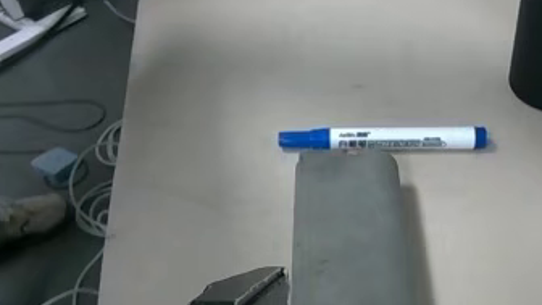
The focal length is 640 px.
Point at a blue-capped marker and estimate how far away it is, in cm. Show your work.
Location: (394, 139)
Opposite edges: (278, 137), (487, 137)
Size in the image = 487 − 278 = 209 px
True size ≈ 12.4 cm
Depth = focal length × true size / size in the image = 640 × 12.4 / 209 = 38.0 cm
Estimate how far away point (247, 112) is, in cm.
40.0
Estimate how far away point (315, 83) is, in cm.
42.1
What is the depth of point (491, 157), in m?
0.38
